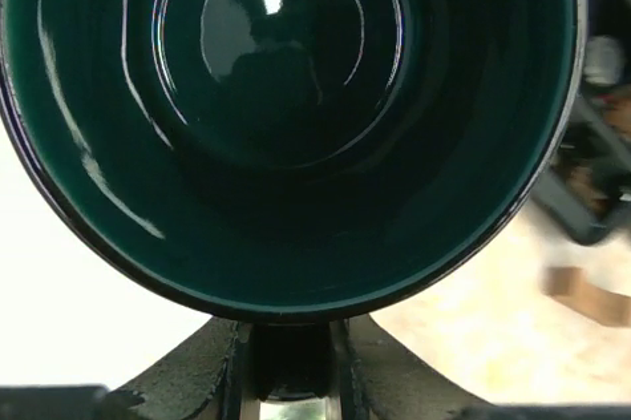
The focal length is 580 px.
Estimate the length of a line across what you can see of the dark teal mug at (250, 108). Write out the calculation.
True size ≈ 9.0 cm
Edges: (0, 108), (567, 108)
Size in the image = 567 − 0 = 567 px
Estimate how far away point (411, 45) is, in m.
0.13
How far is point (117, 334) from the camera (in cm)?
31.3
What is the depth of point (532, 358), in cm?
45.0
